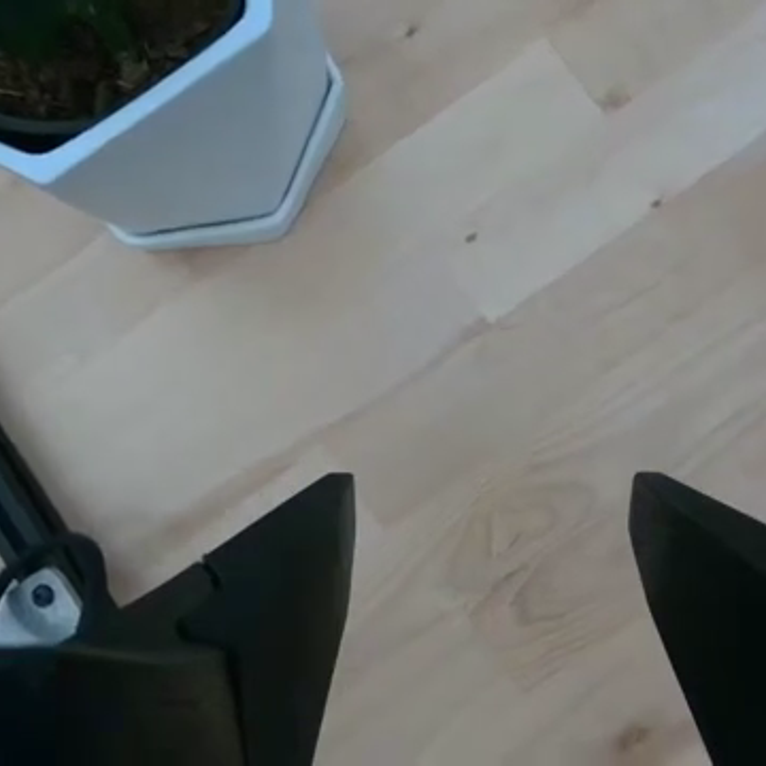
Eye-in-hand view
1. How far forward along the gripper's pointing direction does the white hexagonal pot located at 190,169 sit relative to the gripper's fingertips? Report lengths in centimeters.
13.9
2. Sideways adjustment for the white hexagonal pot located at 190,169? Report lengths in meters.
0.091 to the left
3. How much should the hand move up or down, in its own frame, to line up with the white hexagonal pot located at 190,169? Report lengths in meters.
0.046 up
